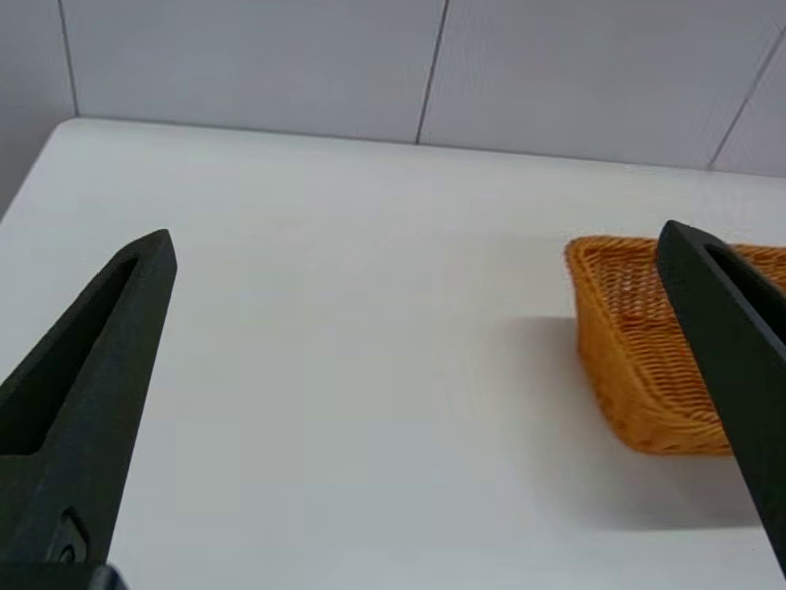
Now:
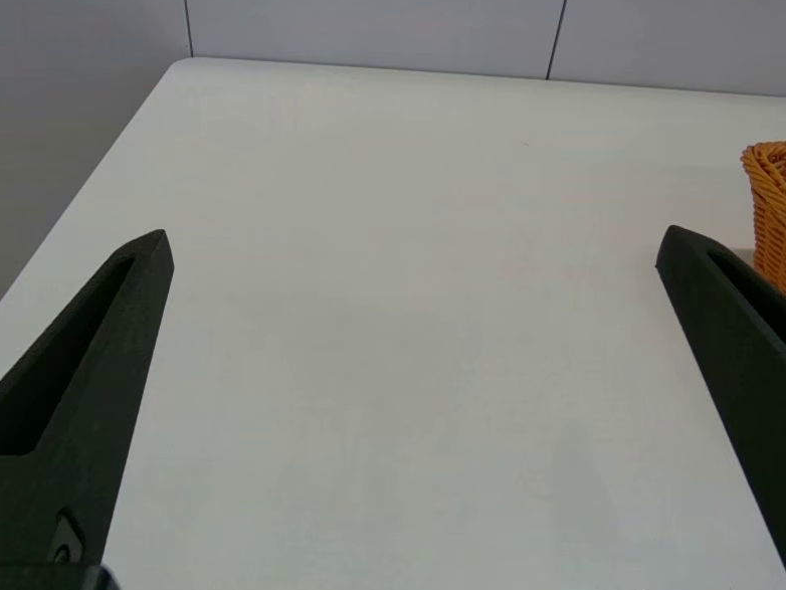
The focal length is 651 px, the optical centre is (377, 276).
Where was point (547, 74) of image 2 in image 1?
[416, 139]
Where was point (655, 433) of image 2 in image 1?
[489, 495]
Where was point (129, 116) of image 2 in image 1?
[11, 169]
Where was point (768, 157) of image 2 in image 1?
[584, 252]
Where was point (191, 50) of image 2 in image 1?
[76, 108]
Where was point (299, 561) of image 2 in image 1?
out of view
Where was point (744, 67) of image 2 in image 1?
[583, 139]
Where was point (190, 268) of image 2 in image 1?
hidden
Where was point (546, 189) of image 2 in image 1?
[410, 262]
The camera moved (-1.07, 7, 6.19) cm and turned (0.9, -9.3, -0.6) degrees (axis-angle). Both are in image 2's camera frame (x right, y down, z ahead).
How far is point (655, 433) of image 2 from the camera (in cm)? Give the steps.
Match in image 1: (489, 495)
Lens distortion: small
Without the rotation = (489, 495) rotated by (-0.9, 9.3, 0.6) degrees = (600, 518)
Shift in y = 518 − 433 = 85 px
Pixels from centre = 518 − 276 = 242 px
Depth = (focal length × move down − pixels from centre × move ahead) / shift = (651 × 7 − 242 × 6.19) / 85 = (4557 − 1497.98) / 85 = 3059.02 / 85 = 36.0 cm
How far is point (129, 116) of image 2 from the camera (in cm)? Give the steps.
Match in image 1: (11, 169)
Lens distortion: small
Without the rotation = (11, 169) rotated by (-0.9, 9.3, 0.6) degrees = (141, 184)
Shift in y = 184 − 116 = 68 px
Pixels from centre = 184 − 276 = -92 px
Depth = (focal length × move down − pixels from centre × move ahead) / shift = (651 × 7 − (-92) × 6.19) / 68 = (4557 − (-569.48)) / 68 = 5126.48 / 68 = 75.4 cm
